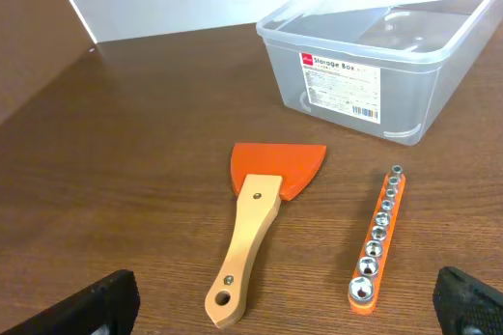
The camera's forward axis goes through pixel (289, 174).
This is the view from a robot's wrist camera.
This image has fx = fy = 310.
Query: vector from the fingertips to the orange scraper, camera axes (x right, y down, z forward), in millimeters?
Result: (-13, -39, 201)
